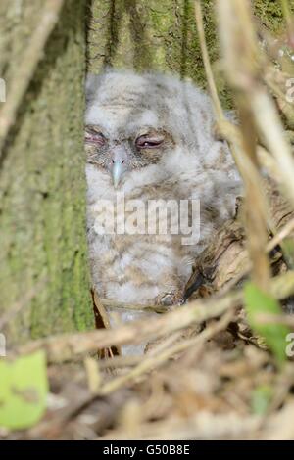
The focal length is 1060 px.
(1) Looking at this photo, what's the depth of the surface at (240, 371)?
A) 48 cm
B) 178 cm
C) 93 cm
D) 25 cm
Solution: C
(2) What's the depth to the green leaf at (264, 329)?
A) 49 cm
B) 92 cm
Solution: B
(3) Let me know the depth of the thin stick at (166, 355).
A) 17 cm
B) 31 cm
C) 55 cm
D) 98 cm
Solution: D
